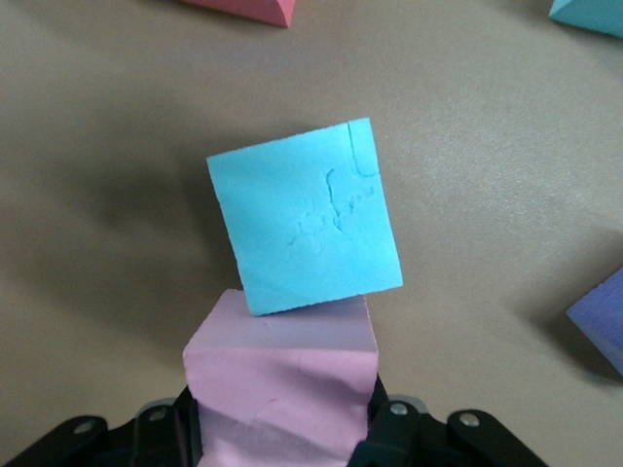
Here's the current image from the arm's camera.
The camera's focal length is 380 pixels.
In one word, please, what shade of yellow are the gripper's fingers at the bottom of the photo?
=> Black
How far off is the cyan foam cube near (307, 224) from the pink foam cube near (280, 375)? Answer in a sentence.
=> I'd say 5.0cm.
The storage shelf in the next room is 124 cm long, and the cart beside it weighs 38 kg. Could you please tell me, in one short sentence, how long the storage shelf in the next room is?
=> The storage shelf is 124 cm long.
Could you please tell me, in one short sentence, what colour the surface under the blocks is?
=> The surface is a greyish beige.
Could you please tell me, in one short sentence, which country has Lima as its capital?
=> Lima is the capital of Peru.
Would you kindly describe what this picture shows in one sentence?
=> A gripper holds a pale pink-purple block next to a bright cyan block, with parts of other coloured blocks visible around the edges of a plain surface.
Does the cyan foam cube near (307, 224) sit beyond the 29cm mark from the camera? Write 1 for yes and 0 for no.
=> 0
